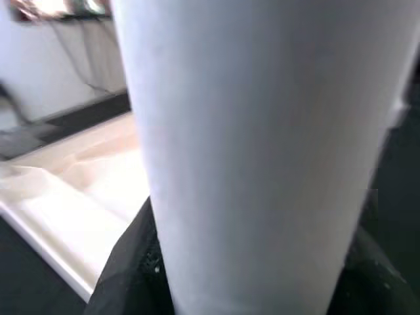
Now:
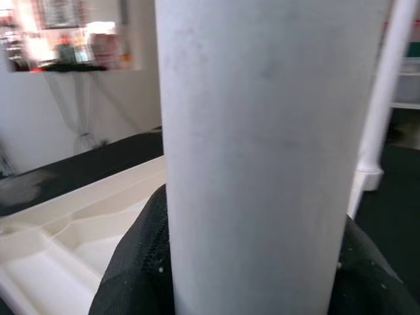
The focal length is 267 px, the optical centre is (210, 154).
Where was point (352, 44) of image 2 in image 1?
out of view
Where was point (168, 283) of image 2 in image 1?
on the gripper
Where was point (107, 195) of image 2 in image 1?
[112, 139]
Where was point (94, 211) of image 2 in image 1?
[97, 153]
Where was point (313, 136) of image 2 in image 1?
out of view
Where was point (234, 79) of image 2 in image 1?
out of view
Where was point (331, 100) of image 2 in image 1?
out of view
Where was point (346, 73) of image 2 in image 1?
out of view
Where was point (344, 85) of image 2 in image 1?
out of view
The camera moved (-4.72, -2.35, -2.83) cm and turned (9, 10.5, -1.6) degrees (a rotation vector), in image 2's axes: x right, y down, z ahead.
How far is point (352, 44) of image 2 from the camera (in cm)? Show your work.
Same point in image 1: out of view, so can't triangulate
Depth ≈ 4.4 cm
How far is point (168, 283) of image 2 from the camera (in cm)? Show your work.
Same point in image 1: it moves with the camera, so can't triangulate
Depth ≈ 6.0 cm
